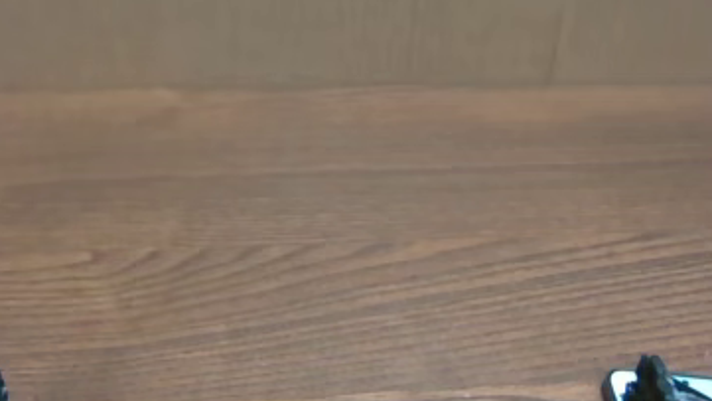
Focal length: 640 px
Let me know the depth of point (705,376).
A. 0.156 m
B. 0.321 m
B
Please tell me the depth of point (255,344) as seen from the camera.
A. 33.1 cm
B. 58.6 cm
A
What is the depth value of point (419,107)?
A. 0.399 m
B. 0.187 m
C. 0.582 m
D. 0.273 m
C
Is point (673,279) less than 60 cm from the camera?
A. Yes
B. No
A
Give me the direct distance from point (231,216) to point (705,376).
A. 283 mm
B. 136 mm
A
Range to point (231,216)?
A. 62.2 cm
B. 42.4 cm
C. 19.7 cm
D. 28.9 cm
B
